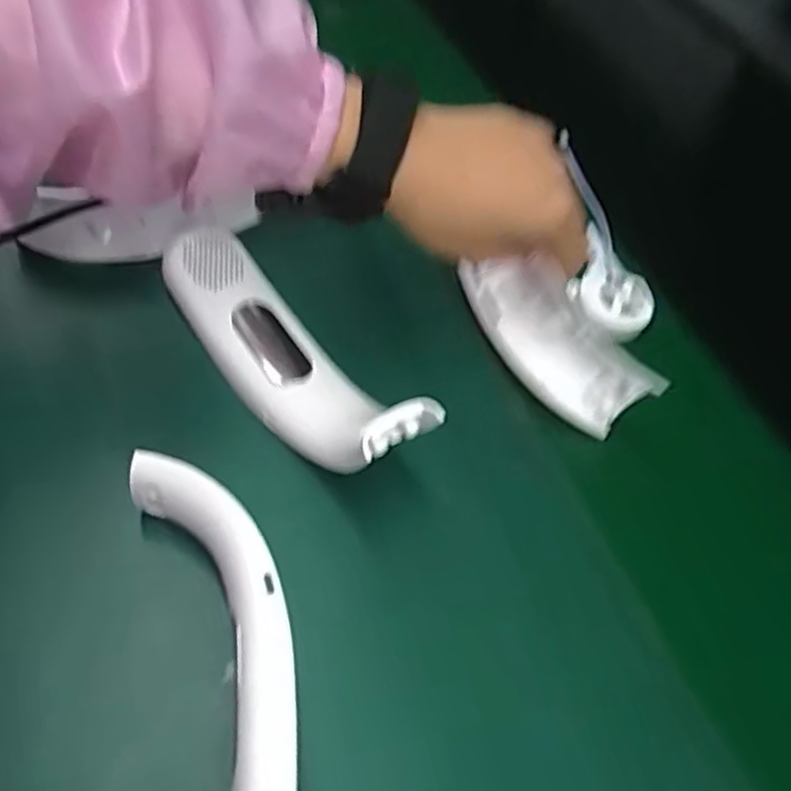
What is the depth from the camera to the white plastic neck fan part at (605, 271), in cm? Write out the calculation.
Edges: (557, 136), (652, 319)
Real size across the view ≈ 12.8 cm
Apparent size = √((652 - 557)² + (319 - 136)²) = 206 px
Focal length ≈ 710 px
Depth = focal length · real size / apparent size = 710 · 12.8 / 206 = 44.1 cm
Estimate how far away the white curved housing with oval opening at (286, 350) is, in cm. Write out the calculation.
Edges: (172, 240), (413, 439)
Real size across the view ≈ 16.0 cm
Apparent size = √((413 - 172)² + (439 - 240)²) = 313 px
Depth = focal length · real size / apparent size = 710 · 16.0 / 313 = 36.3 cm
